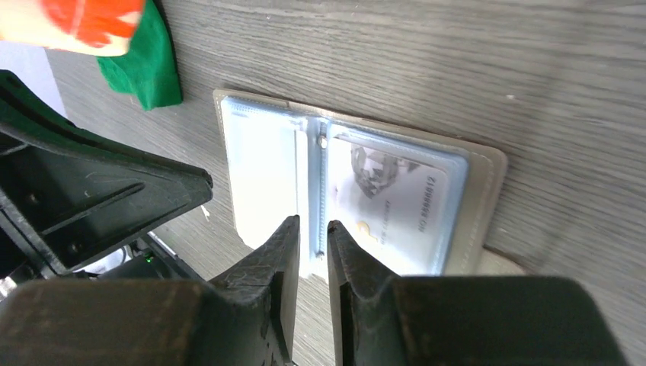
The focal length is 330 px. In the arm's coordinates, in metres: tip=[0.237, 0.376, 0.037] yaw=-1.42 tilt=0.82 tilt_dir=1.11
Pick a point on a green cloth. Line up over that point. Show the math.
Green cloth: at (140, 72)
Spot straight below the gripper: (336, 212)
Offset right in the image ≈ -0.175 m
Offset up in the image ≈ 0.054 m
Image right, in the arm's axes = (cos(yaw), sin(yaw)) = (cos(-1.42), sin(-1.42)) = (0.150, -0.989)
Image up, in the arm's axes = (-sin(yaw), cos(yaw)) = (0.989, 0.150)
Move = offset right * image right + offset up * image up = -0.175 * (0.150, -0.989) + 0.054 * (0.989, 0.150) = (0.027, 0.181) m
Target = tip + move = (0.237, 0.376) + (0.027, 0.181) = (0.264, 0.557) m
Length of the move = sqrt(0.027^2 + 0.181^2) = 0.183 m
Lined up before moving (within 0.02 m)? 0.183 >= 0.02, so no
